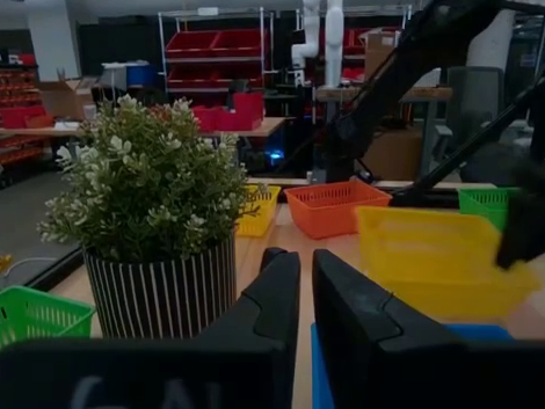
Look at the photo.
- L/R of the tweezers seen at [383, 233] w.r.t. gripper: no tweezers visible
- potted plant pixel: [146, 212]
